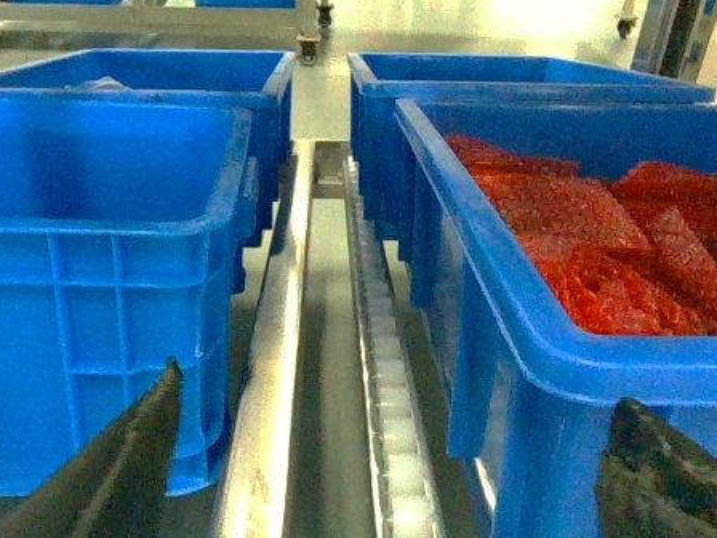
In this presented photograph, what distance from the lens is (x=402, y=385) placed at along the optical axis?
477 mm

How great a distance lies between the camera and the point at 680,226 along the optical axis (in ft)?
1.666

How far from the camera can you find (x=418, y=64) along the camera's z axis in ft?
3.208

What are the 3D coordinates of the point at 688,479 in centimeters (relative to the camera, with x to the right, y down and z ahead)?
(4.1, 2.6, 8.3)

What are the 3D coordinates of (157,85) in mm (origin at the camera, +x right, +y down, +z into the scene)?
(-318, -291, 988)

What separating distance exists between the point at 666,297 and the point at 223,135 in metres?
0.377

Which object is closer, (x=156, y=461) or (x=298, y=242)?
(x=156, y=461)

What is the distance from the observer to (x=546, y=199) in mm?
555

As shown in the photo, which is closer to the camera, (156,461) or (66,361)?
(156,461)

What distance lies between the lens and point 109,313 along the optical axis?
29.4 cm

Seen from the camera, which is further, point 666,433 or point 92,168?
point 92,168

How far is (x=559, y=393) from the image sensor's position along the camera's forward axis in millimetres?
199

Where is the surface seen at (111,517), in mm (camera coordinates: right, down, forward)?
(-30, 30, 75)

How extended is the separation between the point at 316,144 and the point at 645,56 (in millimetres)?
495

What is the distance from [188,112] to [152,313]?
1.033ft

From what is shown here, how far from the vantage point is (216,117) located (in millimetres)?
564

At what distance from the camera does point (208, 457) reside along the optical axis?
35.8 cm

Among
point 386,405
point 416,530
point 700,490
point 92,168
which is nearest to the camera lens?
point 700,490

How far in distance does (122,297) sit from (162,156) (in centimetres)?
31.9

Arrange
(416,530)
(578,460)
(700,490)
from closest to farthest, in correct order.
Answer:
(700,490), (578,460), (416,530)

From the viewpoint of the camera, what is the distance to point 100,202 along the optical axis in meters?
0.589

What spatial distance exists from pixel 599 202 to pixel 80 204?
464mm

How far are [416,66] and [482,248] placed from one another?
0.770 m
